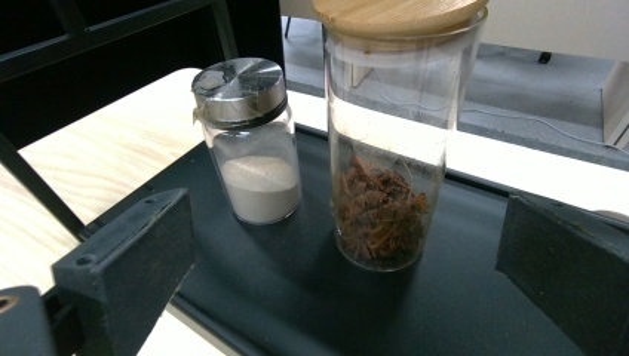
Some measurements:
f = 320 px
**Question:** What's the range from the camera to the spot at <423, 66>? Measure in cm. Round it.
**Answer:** 12cm

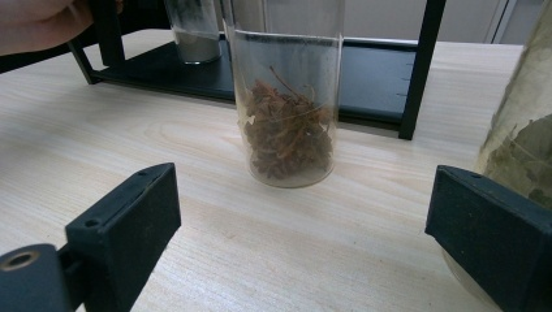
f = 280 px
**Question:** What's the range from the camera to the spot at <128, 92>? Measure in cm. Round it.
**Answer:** 34cm

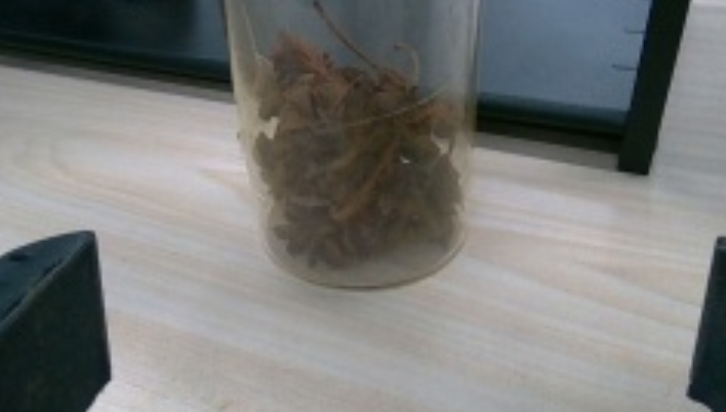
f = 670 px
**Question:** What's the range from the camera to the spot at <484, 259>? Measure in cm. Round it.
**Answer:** 20cm

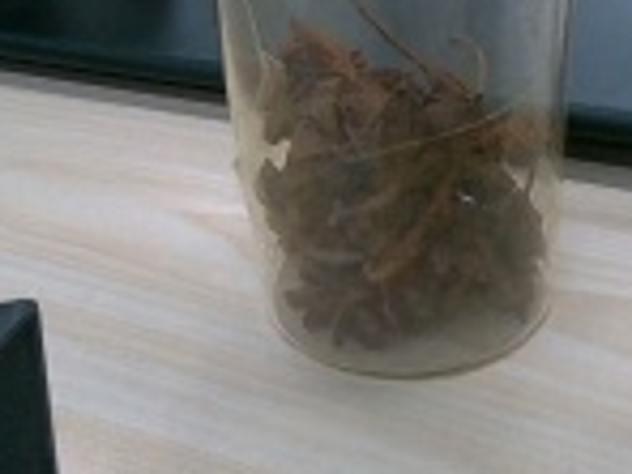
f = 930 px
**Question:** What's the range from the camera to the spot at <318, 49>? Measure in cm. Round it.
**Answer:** 15cm

